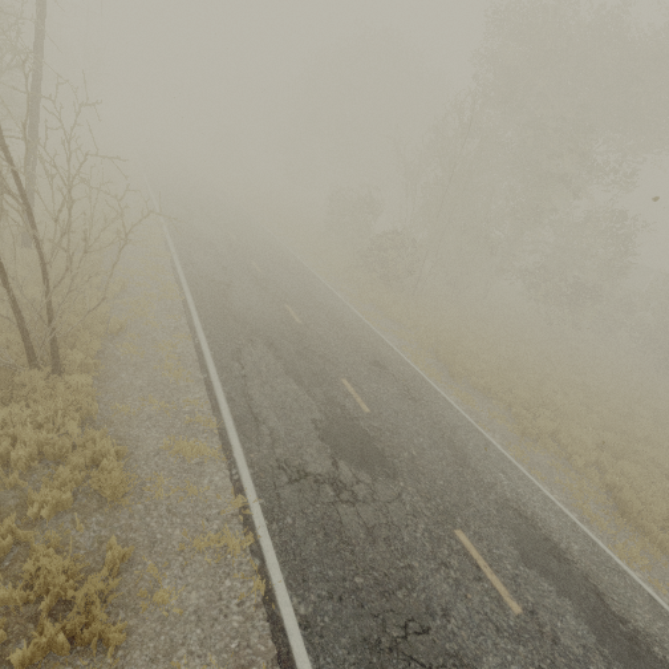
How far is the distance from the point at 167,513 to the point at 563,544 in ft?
25.0

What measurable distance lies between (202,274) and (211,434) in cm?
926

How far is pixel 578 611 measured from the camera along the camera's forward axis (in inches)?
296

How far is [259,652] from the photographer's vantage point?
5442mm

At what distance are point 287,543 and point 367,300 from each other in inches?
581

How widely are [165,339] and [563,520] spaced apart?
10.5 metres

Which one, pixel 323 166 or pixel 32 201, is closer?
pixel 32 201

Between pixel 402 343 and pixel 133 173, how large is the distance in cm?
2758

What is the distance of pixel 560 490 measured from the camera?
11.2 m

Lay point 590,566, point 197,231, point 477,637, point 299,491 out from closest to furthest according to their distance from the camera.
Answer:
point 477,637, point 299,491, point 590,566, point 197,231

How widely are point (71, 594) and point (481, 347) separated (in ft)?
57.4

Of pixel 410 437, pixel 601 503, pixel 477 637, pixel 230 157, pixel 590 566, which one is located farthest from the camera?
pixel 230 157

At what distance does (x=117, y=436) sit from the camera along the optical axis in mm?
7760

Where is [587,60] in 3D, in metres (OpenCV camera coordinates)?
(13.66, -14.93, 22.89)

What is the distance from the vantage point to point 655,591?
29.5 ft

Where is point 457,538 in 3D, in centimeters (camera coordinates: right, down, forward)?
(219, 364, 802)

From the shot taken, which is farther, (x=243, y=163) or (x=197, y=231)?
(x=243, y=163)

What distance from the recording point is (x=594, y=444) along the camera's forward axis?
1430 cm

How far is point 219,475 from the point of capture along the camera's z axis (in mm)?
7710

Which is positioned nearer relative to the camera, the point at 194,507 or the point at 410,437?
the point at 194,507

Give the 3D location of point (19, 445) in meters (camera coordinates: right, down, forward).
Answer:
(-5.03, 1.75, 6.63)

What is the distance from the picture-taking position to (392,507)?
816 cm
